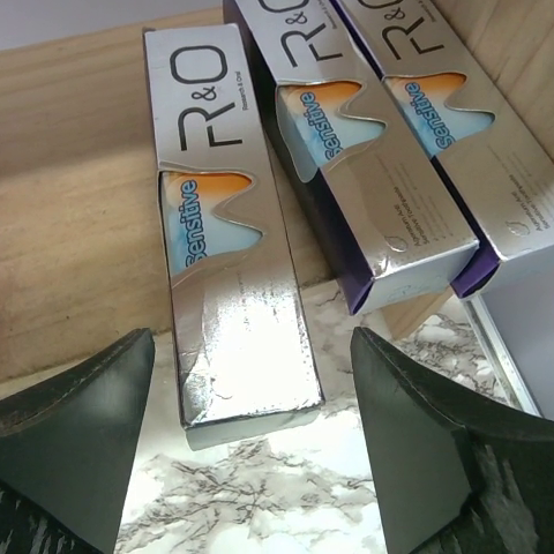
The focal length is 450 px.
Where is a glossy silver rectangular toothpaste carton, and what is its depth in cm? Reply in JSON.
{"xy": [248, 381], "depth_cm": 15.3}
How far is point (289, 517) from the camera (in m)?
0.362
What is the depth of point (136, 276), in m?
0.210
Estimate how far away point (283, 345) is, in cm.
15.9
